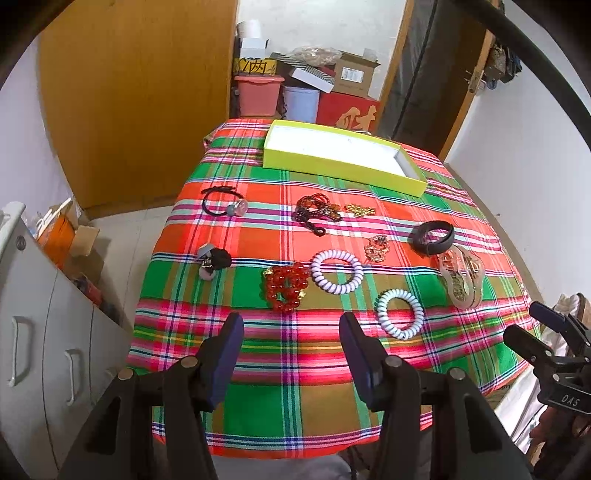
In camera coordinates, point (270,152) has a depth of 30.6 centimetres.
From the lens, point (191,297) is about 18.7 centimetres away.
Relative to the camera, point (139,315) sits at a depth of 16.5 centimetres.
Seen from the camera, point (385,380) lies at a depth of 6.8 centimetres.
Along the camera's viewing axis, point (245,70) is 72.9 centimetres out.
